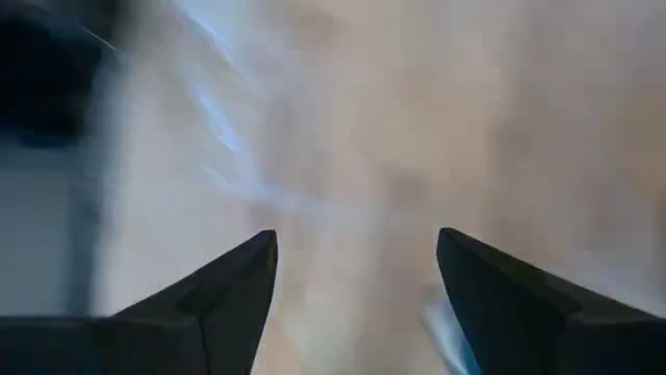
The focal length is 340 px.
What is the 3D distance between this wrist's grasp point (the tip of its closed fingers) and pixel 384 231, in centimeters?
16.1

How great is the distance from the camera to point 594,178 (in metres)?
0.295

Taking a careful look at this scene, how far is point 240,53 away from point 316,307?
196 mm

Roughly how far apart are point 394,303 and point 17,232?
0.272 meters

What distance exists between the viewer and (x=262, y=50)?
0.783ft

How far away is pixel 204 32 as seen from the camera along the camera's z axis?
231 mm

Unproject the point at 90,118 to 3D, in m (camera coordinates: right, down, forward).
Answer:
(-0.161, -0.047, 0.223)

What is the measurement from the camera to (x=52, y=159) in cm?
22.1

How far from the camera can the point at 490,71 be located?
0.270 meters

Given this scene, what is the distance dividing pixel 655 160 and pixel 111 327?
1.367ft

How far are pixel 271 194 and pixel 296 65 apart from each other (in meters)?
0.095

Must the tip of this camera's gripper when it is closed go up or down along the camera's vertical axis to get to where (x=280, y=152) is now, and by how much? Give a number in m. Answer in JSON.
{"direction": "up", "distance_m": 0.045}

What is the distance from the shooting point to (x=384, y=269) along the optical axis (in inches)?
10.58

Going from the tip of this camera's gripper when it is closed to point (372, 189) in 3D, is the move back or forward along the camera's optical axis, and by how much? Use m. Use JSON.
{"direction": "forward", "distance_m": 0.152}

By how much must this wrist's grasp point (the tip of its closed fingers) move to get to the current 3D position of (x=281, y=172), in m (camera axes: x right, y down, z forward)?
(-0.047, -0.031, 0.140)

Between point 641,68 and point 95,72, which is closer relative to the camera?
point 95,72

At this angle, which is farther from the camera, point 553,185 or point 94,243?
point 553,185

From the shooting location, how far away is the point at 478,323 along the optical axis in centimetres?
8.5

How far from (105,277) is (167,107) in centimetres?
12.6

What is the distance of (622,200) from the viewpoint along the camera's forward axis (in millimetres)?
302

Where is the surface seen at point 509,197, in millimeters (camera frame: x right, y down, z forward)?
(149, 7, 282)

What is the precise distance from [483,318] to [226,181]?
0.199 m

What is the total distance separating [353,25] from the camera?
24.8cm

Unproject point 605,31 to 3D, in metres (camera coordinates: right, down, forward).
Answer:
(0.234, -0.134, 0.286)

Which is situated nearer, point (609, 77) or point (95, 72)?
point (95, 72)
